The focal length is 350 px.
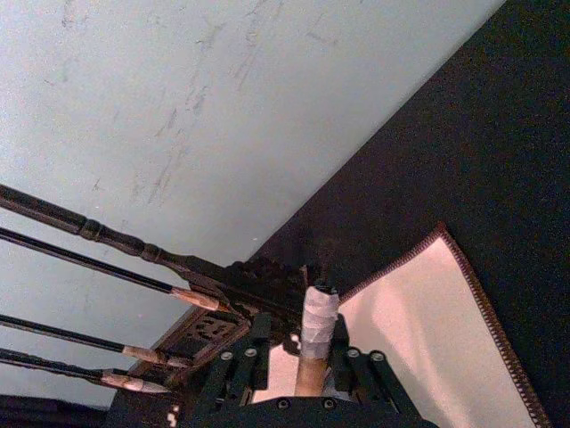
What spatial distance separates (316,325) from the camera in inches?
5.64

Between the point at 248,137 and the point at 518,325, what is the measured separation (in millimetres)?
282

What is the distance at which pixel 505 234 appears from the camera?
8.20 inches

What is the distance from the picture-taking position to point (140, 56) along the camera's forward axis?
1.001ft

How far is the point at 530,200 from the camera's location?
0.20 meters

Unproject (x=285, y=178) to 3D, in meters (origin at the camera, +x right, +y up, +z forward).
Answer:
(0.003, 0.041, 0.410)

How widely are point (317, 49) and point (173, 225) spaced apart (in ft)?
0.92

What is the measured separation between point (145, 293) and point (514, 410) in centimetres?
52.6

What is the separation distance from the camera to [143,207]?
434 millimetres

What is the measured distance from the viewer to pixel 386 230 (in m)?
0.30

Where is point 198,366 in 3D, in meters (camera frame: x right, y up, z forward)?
(-0.088, -0.159, 0.363)

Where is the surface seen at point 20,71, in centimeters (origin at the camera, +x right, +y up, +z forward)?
(-23.3, 12.7, 30.9)

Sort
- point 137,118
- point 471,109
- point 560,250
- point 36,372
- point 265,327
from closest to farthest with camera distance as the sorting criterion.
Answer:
point 265,327 → point 560,250 → point 471,109 → point 137,118 → point 36,372

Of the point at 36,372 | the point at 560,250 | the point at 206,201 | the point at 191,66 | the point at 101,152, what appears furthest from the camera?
the point at 36,372

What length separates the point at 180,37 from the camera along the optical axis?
29.5cm

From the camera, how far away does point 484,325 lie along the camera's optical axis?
0.20m

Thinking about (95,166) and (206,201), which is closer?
(95,166)

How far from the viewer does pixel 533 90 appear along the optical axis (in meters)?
0.23

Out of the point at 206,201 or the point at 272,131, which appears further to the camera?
the point at 206,201

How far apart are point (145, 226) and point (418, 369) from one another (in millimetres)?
366

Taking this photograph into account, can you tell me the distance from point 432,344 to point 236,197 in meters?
0.28

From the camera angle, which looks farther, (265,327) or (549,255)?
(549,255)

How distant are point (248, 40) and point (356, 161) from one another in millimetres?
159
